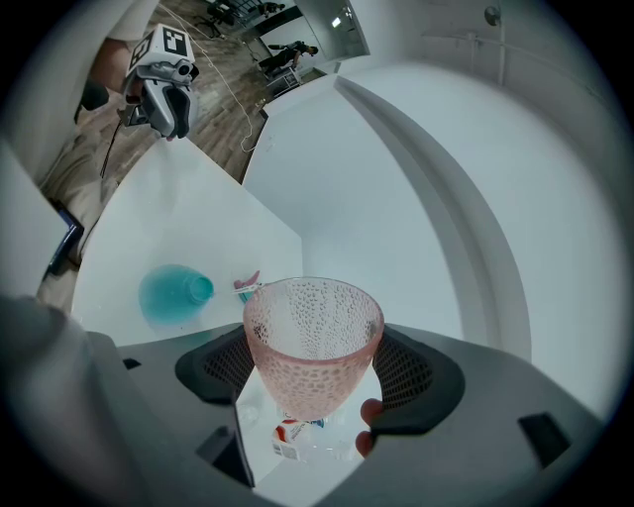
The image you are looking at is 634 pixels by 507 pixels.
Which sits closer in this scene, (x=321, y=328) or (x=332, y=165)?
(x=321, y=328)

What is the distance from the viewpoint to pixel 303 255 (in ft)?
2.385

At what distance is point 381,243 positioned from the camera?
596mm

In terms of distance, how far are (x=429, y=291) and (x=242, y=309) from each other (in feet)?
1.945

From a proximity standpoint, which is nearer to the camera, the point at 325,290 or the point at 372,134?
the point at 325,290

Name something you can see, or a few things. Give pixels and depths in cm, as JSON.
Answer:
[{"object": "cup", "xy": [312, 342], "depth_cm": 10.9}]

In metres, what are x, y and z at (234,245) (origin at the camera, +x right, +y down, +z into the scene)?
(-0.194, -0.014, 0.338)

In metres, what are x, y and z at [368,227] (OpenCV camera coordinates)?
(0.239, -0.106, 0.649)

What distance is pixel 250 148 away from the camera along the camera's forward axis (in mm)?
1667

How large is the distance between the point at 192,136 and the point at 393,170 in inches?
63.41

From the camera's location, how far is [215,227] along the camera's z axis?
29.5cm

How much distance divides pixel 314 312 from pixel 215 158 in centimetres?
167.0

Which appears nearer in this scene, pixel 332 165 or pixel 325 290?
pixel 325 290

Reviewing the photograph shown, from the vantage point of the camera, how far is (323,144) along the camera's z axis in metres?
1.068

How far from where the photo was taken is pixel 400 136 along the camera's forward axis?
78.2 cm

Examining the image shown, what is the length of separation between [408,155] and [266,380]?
106.2cm

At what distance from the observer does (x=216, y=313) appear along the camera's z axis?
0.819 ft

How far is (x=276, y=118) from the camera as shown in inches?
77.94
